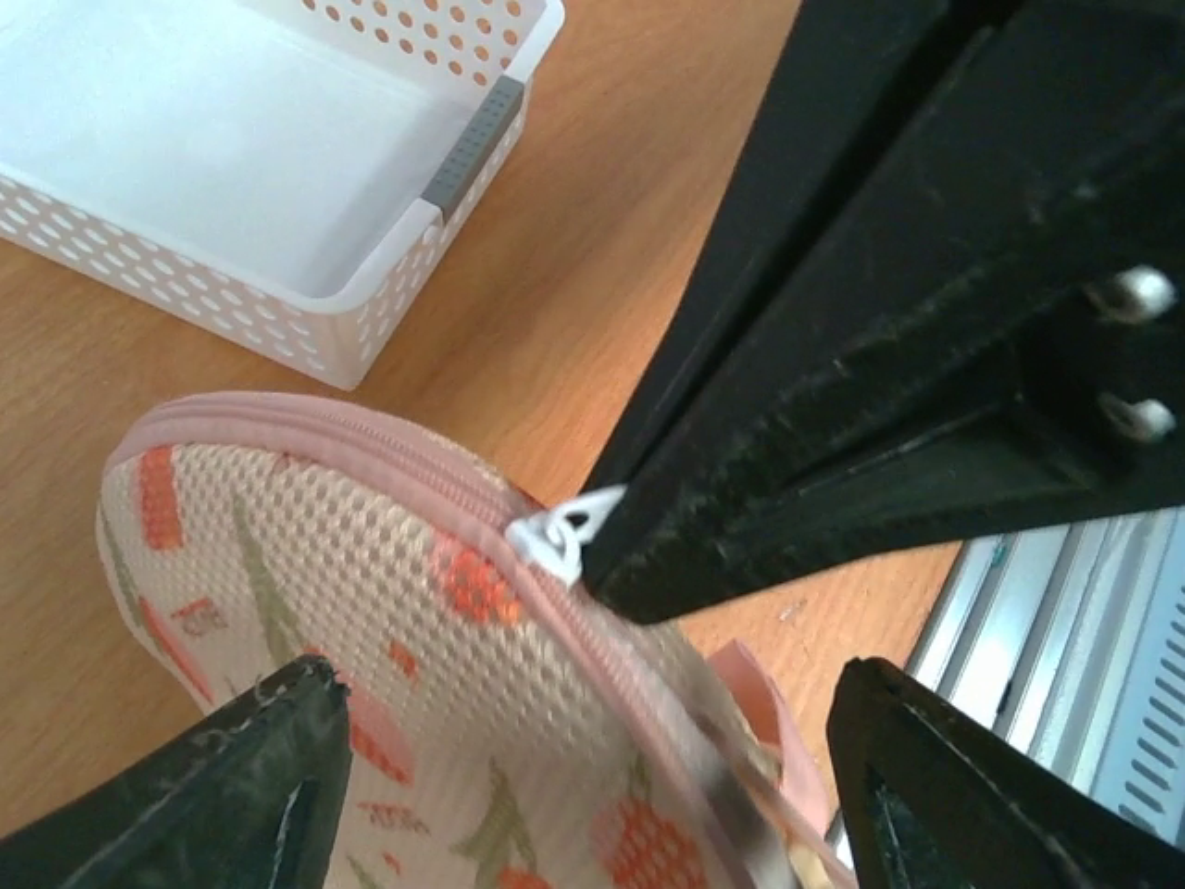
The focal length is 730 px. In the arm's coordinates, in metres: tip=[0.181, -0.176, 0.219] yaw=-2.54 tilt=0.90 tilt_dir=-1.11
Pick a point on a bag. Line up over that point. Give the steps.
Bag: pixel (545, 741)
Spot straight below the gripper: (591, 695)
Gap right in the image ≈ -0.005 m
Gap up in the image ≈ -0.005 m
Image right, in the arm's axes = (cos(yaw), sin(yaw)) = (cos(-2.54), sin(-2.54)) = (-0.824, -0.566)
Image up, in the arm's axes = (-sin(yaw), cos(yaw)) = (0.566, -0.824)
Move = gap right × image right + gap up × image up = -0.005 × (-0.824, -0.566) + (-0.005) × (0.566, -0.824) = (0.001, 0.007) m
New position = tip + move = (0.181, -0.176) + (0.001, 0.007) = (0.182, -0.169) m
Distance to move = √(0.001² + 0.007²) = 0.007 m
Lined up before the move (within 0.02 m)? 0.007 < 0.02, so yes
